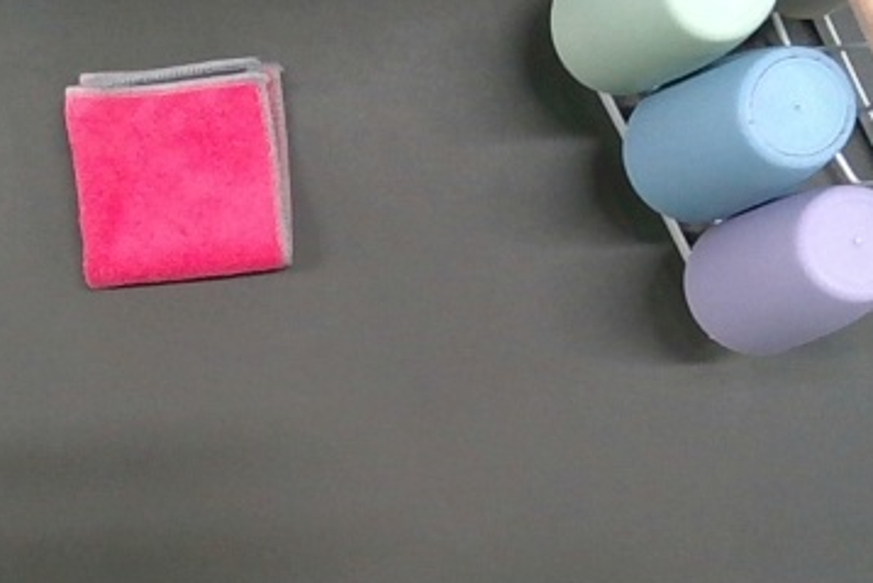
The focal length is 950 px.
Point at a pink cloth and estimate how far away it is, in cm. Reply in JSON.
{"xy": [179, 147], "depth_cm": 53.6}
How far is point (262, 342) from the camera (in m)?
0.569
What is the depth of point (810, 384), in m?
0.569
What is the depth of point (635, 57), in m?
0.441
